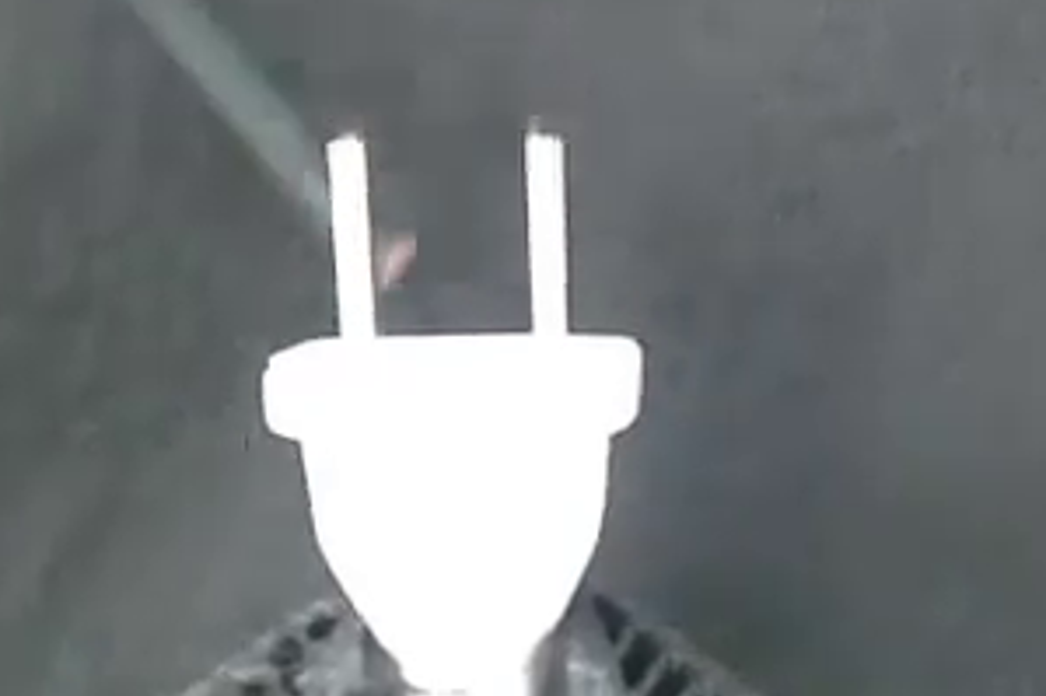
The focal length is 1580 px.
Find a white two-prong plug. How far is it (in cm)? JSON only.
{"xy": [456, 449], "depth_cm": 11.0}
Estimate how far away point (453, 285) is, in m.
0.158
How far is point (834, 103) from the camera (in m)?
0.158
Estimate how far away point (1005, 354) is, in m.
0.160
